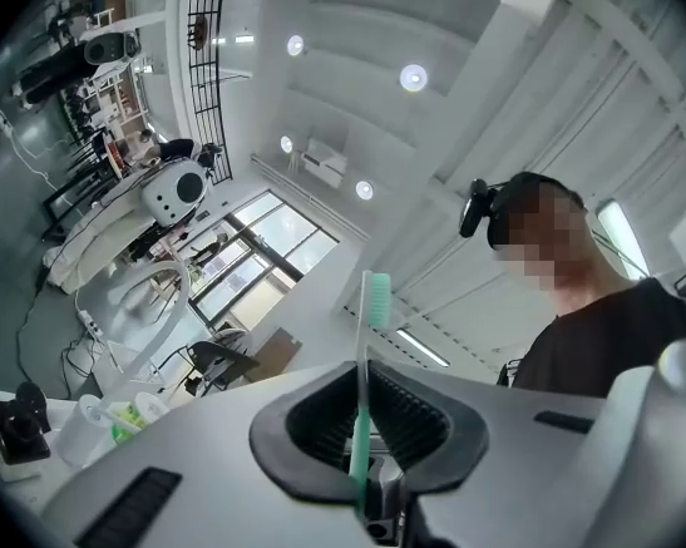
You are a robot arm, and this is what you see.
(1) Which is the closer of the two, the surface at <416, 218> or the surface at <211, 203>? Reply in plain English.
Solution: Of the two, the surface at <416, 218> and the surface at <211, 203>, the one nearest the camera is the surface at <416, 218>.
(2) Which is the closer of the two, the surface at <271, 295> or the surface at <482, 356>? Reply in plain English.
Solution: Of the two, the surface at <271, 295> and the surface at <482, 356>, the one nearest the camera is the surface at <482, 356>.
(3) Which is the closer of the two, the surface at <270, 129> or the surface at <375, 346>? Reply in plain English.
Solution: Of the two, the surface at <270, 129> and the surface at <375, 346>, the one nearest the camera is the surface at <375, 346>.
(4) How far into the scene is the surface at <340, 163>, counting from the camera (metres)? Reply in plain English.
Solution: The surface at <340, 163> lies at roughly 4.81 meters from the camera.
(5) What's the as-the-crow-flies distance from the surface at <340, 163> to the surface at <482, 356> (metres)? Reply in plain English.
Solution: The distance from the surface at <340, 163> to the surface at <482, 356> is 5.63 meters.
